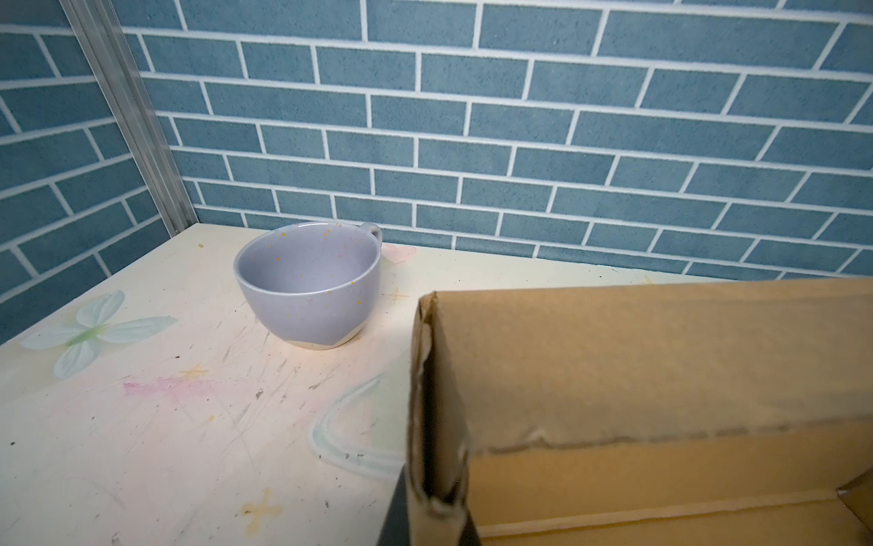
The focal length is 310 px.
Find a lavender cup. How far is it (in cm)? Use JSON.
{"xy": [307, 270], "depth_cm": 32.8}
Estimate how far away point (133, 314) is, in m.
0.31
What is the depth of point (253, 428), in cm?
22.9
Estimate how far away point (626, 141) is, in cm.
37.6
